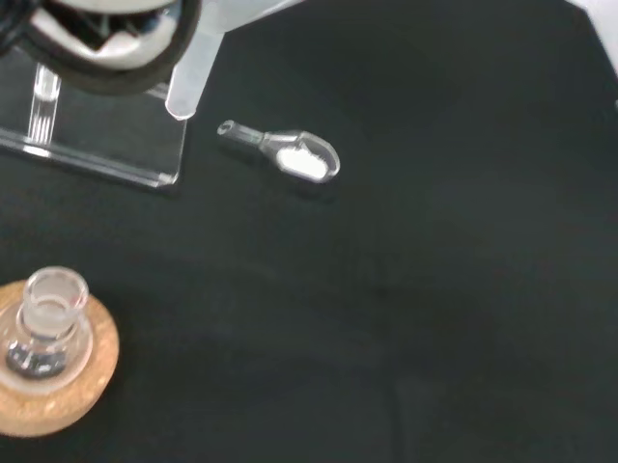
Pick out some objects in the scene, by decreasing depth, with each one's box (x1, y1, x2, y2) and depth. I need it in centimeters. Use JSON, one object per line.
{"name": "clear plastic tray", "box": [0, 50, 186, 188], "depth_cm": 44.3}
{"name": "glass flask", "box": [0, 267, 93, 395], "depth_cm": 28.3}

